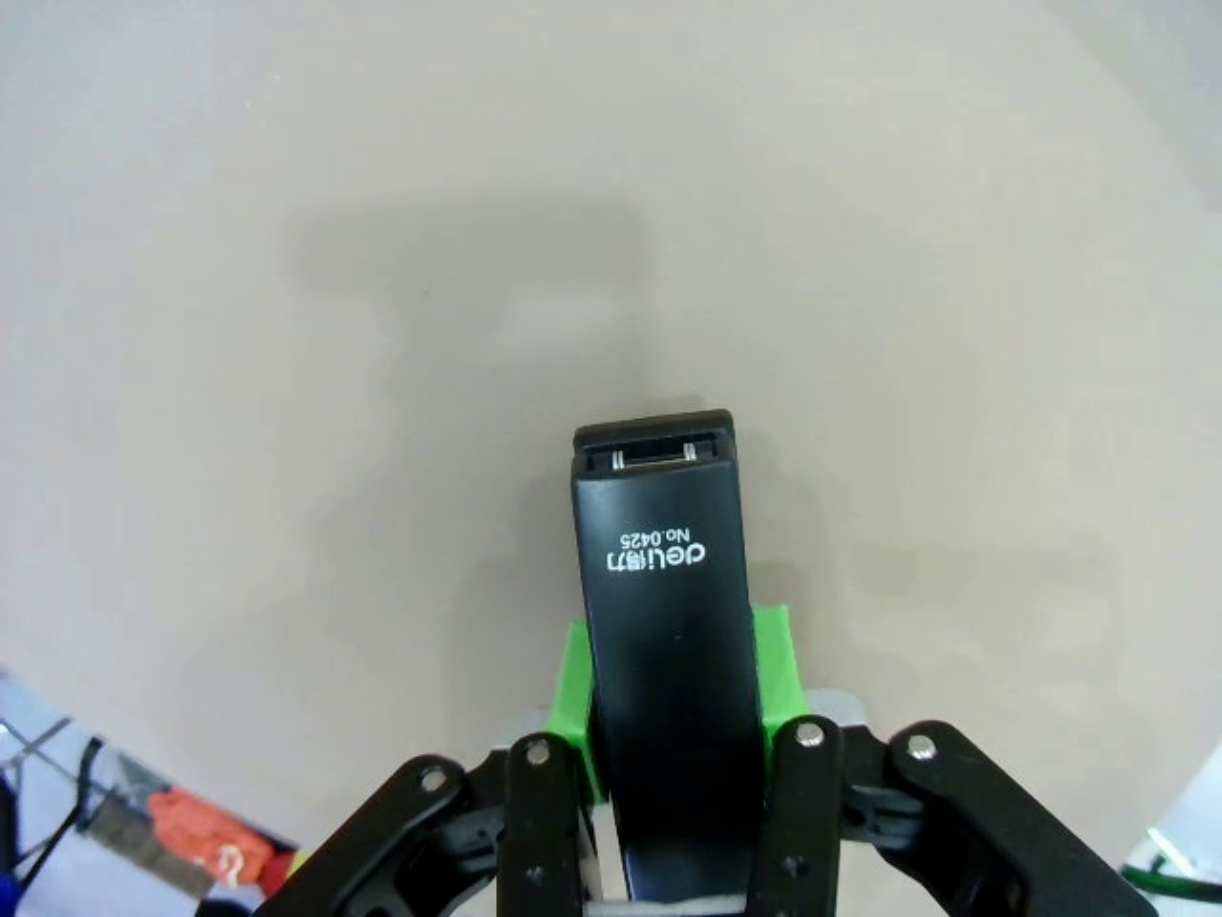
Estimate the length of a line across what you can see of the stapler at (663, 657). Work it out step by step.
Real span ≈ 2.7 cm
Opposite edges: (592, 664), (753, 649)
Span in the image = √((753 − 592)² + (664 − 649)²) = 162 px
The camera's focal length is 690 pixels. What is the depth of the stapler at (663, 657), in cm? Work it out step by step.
Depth = focal length × real span ÷ span in the image = 690 × 2.7 ÷ 162 = 11.5 cm
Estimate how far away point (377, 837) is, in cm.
8.7
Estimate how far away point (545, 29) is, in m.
0.13
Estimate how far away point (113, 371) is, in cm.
14.1
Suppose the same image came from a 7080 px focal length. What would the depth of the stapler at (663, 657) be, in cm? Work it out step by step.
Depth = focal length × real span ÷ span in the image = 7080 × 2.7 ÷ 162 = 118.0 cm
